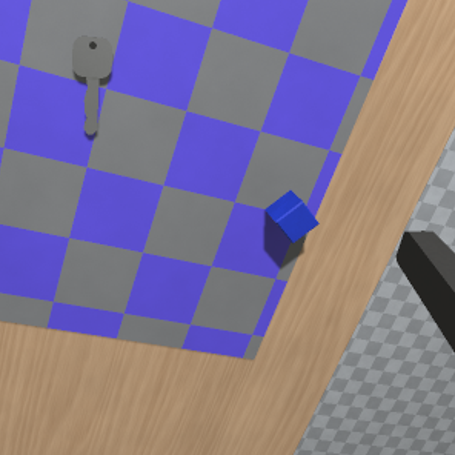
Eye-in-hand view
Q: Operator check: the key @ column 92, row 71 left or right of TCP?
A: Left.
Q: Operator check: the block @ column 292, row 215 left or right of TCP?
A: Right.
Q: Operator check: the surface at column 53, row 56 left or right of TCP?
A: Left.
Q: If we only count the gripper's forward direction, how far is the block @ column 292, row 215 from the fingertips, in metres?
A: 0.148 metres.
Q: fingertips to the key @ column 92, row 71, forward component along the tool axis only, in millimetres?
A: 169 millimetres.
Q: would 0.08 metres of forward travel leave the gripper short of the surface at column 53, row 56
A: Yes.
